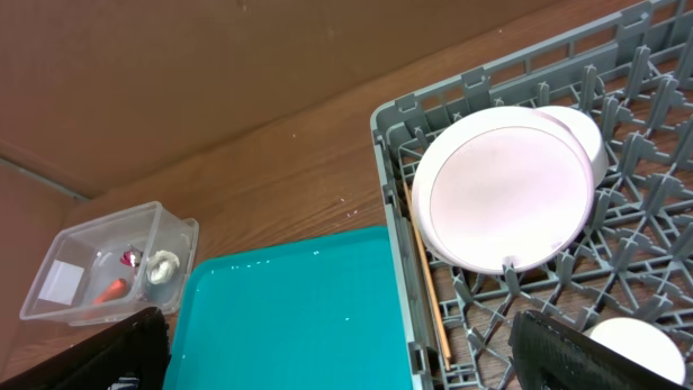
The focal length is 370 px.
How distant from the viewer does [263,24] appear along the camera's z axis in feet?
1.993

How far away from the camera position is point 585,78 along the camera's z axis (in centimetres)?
43.7

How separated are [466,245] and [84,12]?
670 mm

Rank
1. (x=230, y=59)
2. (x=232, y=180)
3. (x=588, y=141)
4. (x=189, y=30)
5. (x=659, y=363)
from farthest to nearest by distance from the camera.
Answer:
(x=232, y=180) > (x=230, y=59) > (x=189, y=30) > (x=588, y=141) > (x=659, y=363)

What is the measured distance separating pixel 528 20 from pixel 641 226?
1.301ft

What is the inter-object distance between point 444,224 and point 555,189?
11.1 cm

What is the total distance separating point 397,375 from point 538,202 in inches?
10.16

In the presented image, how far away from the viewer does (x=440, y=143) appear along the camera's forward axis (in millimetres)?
366

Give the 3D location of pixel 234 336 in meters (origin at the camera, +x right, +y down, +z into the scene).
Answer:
(-0.176, 0.223, 0.569)

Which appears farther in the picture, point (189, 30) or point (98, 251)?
point (98, 251)

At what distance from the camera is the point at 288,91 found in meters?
0.729

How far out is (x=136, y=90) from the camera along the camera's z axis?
70.4 centimetres

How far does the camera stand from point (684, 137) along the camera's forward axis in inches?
14.91

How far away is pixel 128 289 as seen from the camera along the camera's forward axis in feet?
2.371

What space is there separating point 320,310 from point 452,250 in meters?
0.229

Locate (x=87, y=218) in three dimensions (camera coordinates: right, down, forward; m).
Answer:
(-0.688, 0.063, 0.949)

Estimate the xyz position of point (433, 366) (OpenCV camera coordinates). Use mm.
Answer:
(96, 191, 404)

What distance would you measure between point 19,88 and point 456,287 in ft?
2.808

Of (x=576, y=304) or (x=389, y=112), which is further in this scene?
(x=389, y=112)

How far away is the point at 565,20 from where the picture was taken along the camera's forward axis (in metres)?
0.585

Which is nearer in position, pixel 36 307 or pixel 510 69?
pixel 510 69

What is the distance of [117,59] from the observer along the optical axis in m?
0.643

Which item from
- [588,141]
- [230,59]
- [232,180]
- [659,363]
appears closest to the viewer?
[659,363]
